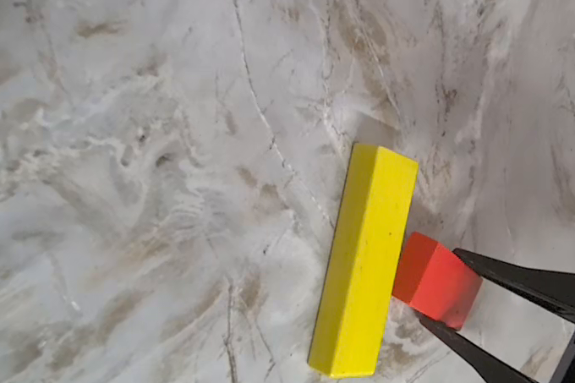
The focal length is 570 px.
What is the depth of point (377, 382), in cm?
27.5
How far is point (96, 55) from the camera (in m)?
0.157
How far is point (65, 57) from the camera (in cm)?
15.2
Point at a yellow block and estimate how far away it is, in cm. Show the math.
Position in the image: (380, 186)
Endpoints: (339, 377), (387, 150)
Size in pixels = √((387 − 339)² + (377 − 150)²) = 232 px
Physical size ≈ 8.9 cm
Depth = focal length × physical size / size in pixels = 570 × 8.9 / 232 = 21.9 cm
